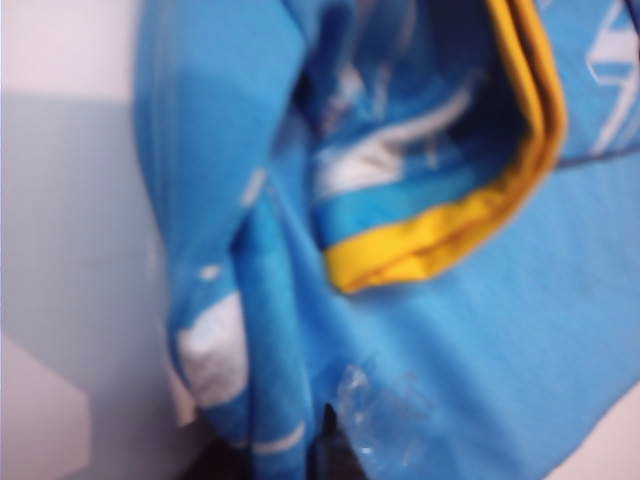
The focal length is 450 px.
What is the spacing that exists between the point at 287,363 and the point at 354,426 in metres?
0.04

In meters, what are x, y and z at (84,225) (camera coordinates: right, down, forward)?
(-0.044, -0.003, 0.083)

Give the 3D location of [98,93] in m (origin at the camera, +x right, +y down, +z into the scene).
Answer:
(-0.043, -0.027, 0.085)

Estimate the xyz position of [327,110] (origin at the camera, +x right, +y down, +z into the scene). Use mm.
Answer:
(0, -30, 103)

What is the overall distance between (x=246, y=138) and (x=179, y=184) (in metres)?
0.01

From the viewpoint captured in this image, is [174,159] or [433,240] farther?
[433,240]

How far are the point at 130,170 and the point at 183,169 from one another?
18mm

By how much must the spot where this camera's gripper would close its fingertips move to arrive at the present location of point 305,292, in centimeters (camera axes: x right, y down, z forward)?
(0.4, -2.6, 0.8)

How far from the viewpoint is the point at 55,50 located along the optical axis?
8.1 cm

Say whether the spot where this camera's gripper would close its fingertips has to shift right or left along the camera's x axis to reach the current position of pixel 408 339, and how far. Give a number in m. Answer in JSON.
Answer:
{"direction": "right", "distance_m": 0.031}

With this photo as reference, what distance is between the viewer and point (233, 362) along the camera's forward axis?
76 millimetres

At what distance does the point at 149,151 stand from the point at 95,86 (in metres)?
0.01

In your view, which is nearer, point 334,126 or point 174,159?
point 174,159

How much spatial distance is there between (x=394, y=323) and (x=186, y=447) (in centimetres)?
5.8

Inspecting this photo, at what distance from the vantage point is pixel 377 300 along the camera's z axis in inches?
4.63

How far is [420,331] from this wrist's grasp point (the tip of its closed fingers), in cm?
4.7

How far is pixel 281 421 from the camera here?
77 millimetres

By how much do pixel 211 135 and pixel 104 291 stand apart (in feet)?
0.12

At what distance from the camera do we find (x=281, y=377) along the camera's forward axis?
0.08 meters

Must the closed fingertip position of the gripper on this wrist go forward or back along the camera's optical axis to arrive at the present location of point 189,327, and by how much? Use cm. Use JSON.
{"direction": "back", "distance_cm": 2.2}

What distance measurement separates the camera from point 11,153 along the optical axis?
77 mm

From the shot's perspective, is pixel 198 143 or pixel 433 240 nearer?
pixel 198 143

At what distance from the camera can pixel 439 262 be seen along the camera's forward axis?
0.11 m

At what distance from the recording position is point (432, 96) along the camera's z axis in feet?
0.36

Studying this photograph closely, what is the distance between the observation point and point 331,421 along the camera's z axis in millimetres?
90
